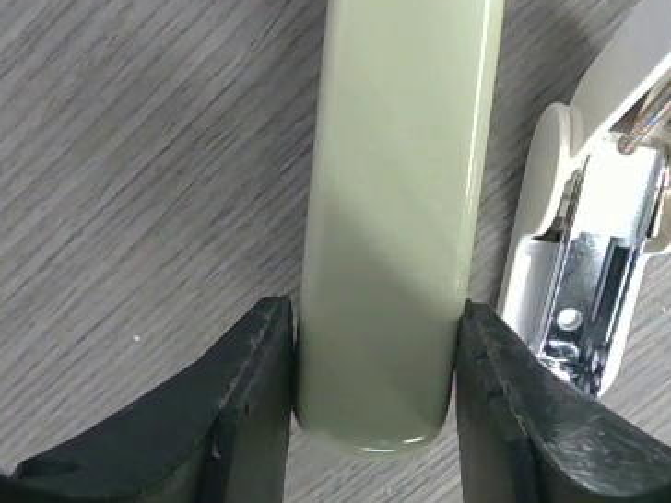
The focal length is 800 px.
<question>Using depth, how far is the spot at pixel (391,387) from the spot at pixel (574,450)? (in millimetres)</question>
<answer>59</answer>
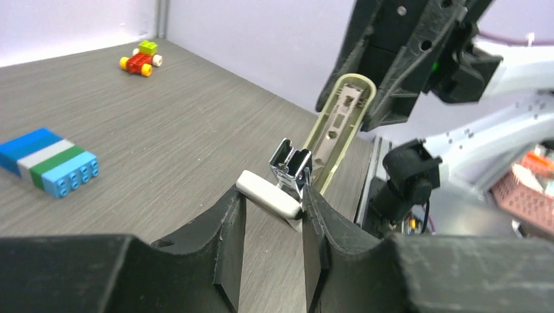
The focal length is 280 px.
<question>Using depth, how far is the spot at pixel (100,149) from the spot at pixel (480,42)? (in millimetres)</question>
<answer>562</answer>
